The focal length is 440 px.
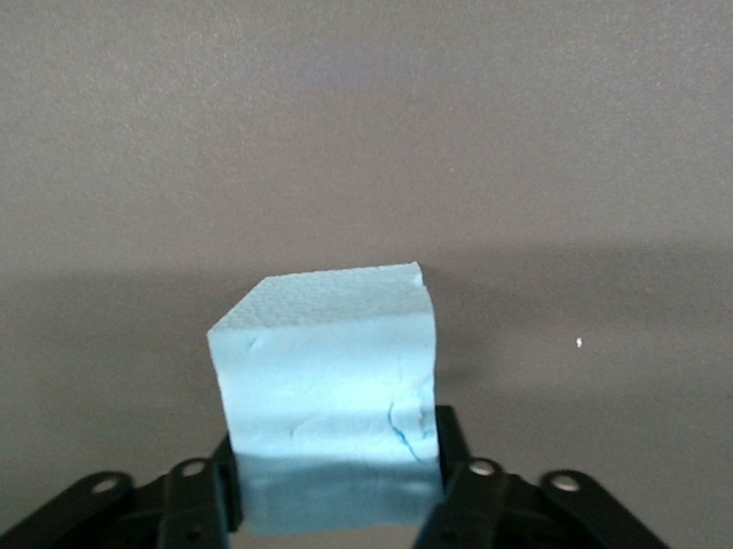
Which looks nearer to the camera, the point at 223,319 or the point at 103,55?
the point at 223,319

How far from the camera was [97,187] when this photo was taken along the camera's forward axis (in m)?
0.161

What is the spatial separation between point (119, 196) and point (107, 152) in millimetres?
16

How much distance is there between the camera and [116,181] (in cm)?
16.0

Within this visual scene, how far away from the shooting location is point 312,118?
15.4cm

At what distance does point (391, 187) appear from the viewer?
159mm

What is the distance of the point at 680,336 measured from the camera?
0.552 feet

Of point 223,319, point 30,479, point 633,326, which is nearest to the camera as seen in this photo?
point 223,319

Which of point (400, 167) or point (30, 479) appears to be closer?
point (400, 167)

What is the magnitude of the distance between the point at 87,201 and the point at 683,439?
0.249 metres

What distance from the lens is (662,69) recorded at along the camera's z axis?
14.8 cm

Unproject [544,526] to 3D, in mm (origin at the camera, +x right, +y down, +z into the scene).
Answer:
(40, 57, 100)

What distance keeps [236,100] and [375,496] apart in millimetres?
135

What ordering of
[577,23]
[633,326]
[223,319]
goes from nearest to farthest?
[223,319], [577,23], [633,326]

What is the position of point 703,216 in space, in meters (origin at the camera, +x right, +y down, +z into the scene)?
(0.121, -0.021, 0.158)

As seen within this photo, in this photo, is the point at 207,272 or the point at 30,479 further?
the point at 30,479

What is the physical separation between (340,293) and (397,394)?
0.038 meters

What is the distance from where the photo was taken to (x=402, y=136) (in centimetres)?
15.5

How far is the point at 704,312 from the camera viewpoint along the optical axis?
16.6 centimetres

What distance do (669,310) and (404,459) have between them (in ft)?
0.395

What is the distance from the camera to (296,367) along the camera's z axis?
112 millimetres

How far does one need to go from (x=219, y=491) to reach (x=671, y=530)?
19.1 cm

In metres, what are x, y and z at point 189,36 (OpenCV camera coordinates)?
(-0.061, -0.082, 0.149)
